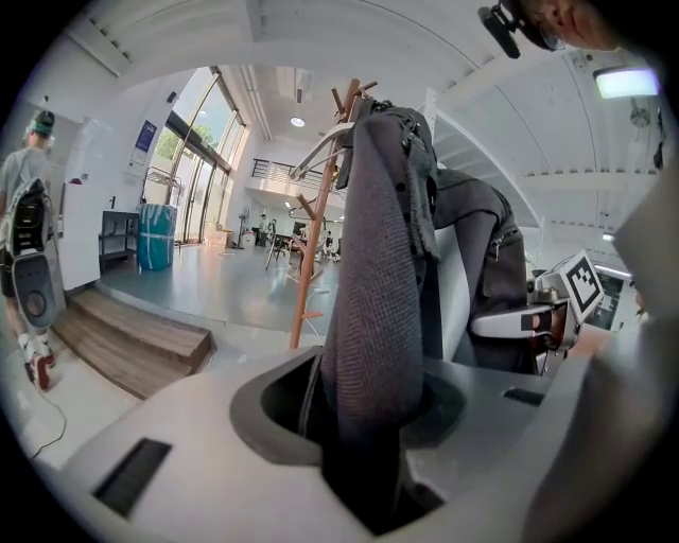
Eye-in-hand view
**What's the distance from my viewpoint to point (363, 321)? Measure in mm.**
64 millimeters

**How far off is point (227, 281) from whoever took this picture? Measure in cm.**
196.7 centimeters

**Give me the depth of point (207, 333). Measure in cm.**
103.2 centimeters

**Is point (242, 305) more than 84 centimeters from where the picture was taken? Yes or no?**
yes

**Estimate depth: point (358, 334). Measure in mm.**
64 millimeters

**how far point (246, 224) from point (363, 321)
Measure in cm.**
644.9 centimeters

